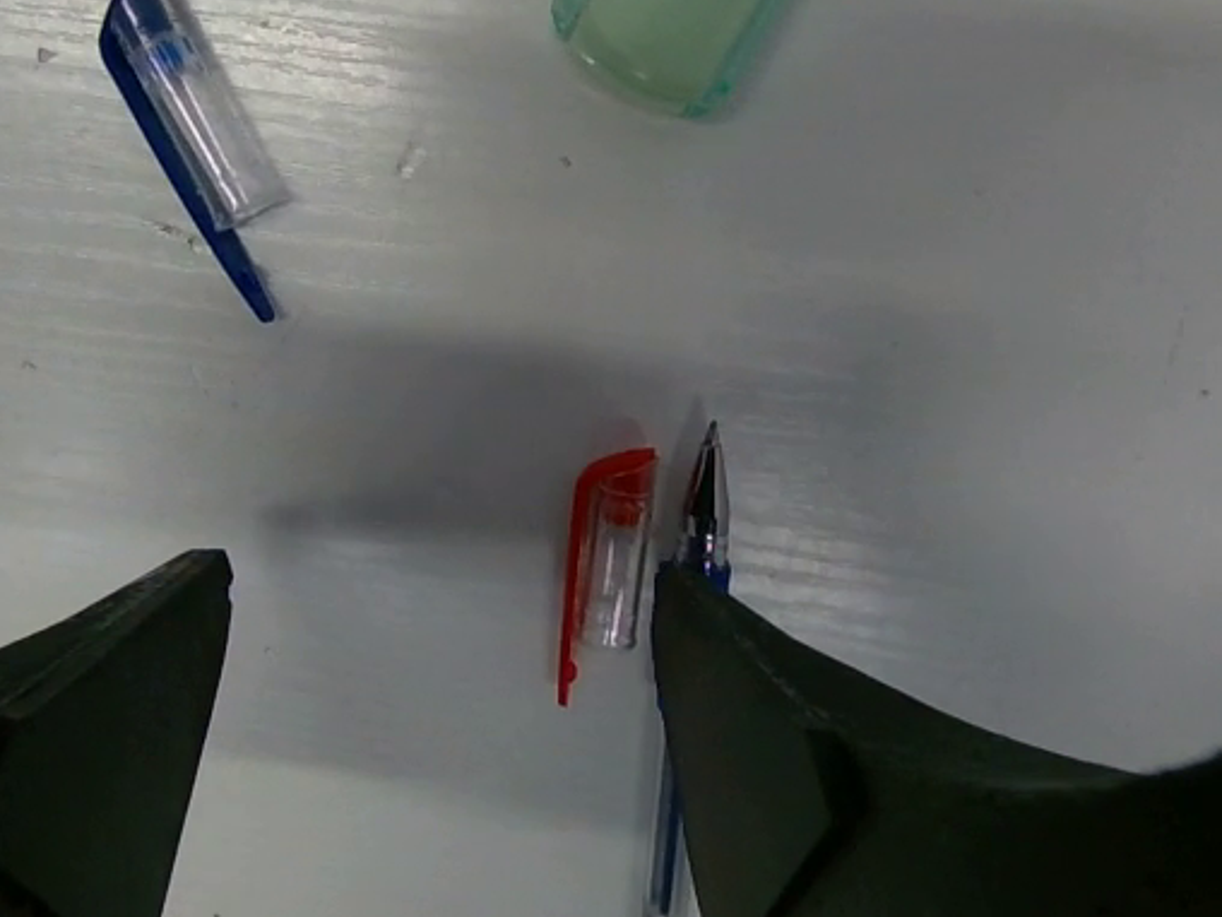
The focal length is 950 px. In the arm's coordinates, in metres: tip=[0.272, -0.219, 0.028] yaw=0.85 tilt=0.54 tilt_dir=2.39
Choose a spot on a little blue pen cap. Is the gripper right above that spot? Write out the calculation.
Little blue pen cap: at (152, 46)
Spot straight below the gripper: (435, 540)
Error right in the picture ≈ -0.040 m
Error up in the picture ≈ 0.078 m
Picture right, in the arm's axes = (cos(yaw), sin(yaw)) = (cos(0.85), sin(0.85)) = (0.660, 0.751)
Picture up, in the arm's axes = (-sin(yaw), cos(yaw)) = (-0.751, 0.660)
Move = error right * picture right + error up * picture up = -0.040 * (0.660, 0.751) + 0.078 * (-0.751, 0.660) = (-0.085, 0.021) m
New position = tip + move = (0.272, -0.219) + (-0.085, 0.021) = (0.187, -0.198) m
Distance to move = sqrt((-0.085)^2 + 0.021^2) = 0.088 m
Lined up (within 0.02 m)? 0.088 >= 0.02, so no
